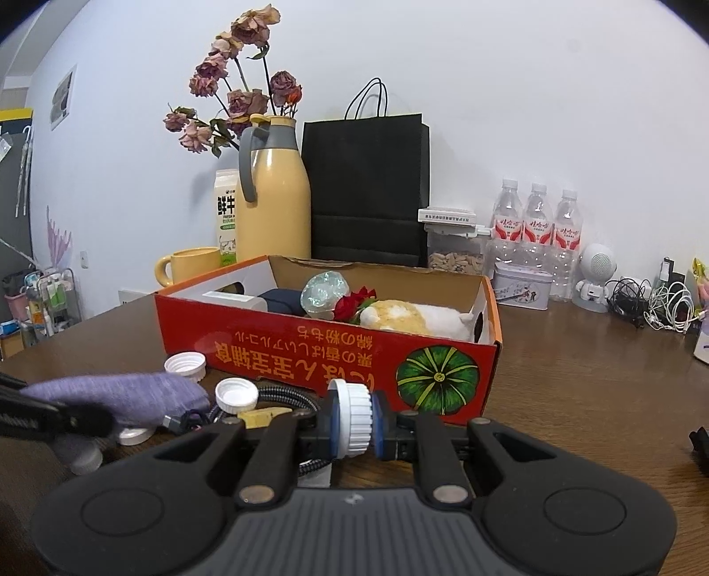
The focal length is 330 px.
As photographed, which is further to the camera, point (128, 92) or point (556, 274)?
point (128, 92)

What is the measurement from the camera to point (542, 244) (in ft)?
1.79

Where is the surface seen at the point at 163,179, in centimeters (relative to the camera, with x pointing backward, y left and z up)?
(-88.5, 63.5, 46.5)

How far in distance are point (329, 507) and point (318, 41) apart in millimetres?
900

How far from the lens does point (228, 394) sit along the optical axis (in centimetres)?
20.5

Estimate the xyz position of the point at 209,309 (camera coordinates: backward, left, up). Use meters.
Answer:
(-0.272, 0.129, 0.009)

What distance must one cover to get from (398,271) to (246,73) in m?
0.74

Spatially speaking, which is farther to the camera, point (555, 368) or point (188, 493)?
point (555, 368)

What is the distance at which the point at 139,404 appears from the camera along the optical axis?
0.617 ft

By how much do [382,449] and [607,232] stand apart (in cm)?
71.7

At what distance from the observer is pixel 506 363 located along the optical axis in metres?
0.33

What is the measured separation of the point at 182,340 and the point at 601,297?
718mm

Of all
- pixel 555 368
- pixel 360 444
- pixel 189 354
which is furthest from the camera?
pixel 555 368

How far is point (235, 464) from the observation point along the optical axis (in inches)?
2.99

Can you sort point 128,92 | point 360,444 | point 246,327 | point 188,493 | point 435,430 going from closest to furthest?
point 188,493 → point 435,430 → point 360,444 → point 246,327 → point 128,92

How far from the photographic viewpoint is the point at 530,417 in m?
0.24

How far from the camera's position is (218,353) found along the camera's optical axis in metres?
0.29

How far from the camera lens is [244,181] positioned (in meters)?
0.46

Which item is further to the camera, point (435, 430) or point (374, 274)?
point (374, 274)

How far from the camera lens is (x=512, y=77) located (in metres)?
0.49

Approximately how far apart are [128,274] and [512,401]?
1.37 meters

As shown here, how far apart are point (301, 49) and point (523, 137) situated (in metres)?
0.57

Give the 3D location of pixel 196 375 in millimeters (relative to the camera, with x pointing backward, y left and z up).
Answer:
(-275, 145, -51)
